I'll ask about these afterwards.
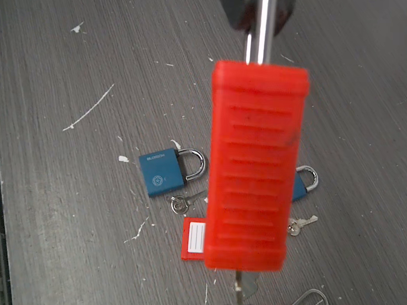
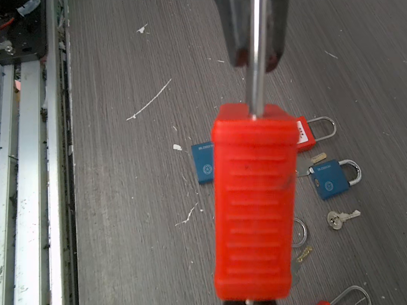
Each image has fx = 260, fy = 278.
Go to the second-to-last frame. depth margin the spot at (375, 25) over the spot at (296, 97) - 0.388m
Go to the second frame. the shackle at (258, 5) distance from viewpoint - 0.065m
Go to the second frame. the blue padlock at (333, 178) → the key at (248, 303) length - 0.252m
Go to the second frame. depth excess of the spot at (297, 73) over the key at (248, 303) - 0.280m
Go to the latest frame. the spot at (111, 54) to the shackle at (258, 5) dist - 0.361m
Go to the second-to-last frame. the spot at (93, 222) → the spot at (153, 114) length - 0.133m
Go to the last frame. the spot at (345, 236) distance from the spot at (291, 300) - 0.089m
